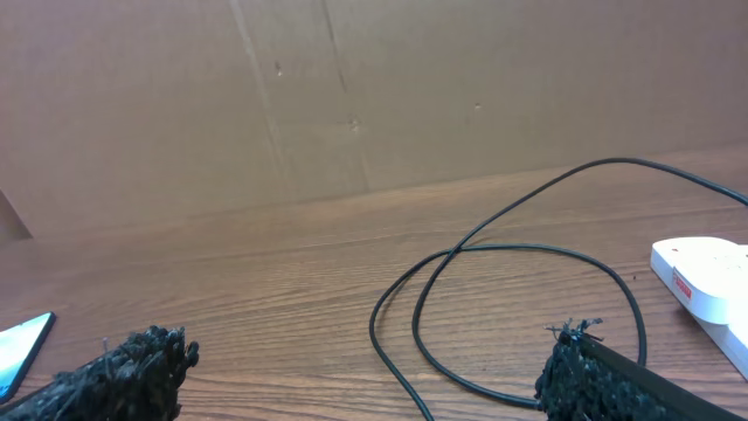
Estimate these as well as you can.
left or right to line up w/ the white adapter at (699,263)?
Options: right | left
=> right
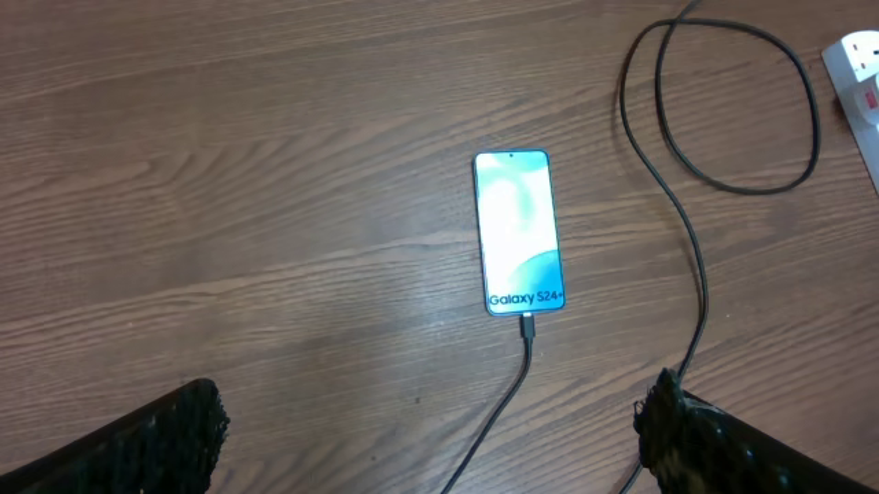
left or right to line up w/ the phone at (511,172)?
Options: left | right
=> right
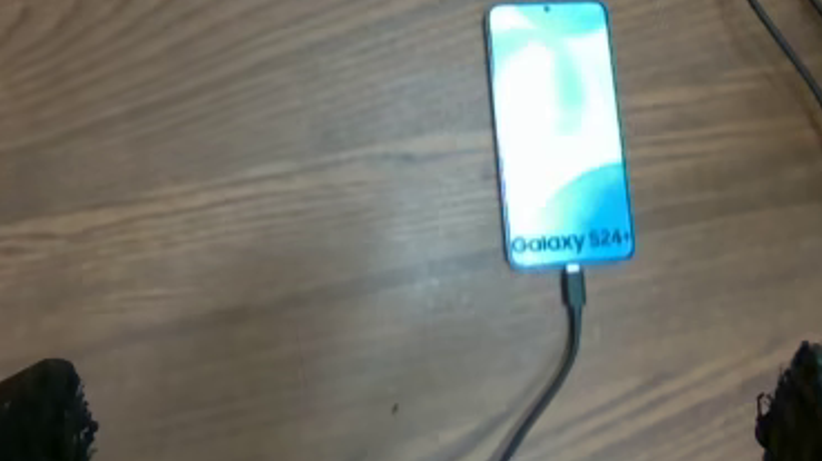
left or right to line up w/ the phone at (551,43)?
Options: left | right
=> right
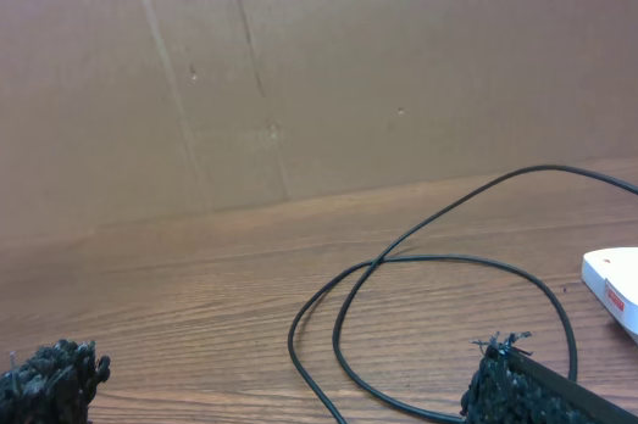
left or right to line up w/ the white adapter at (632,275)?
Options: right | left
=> right
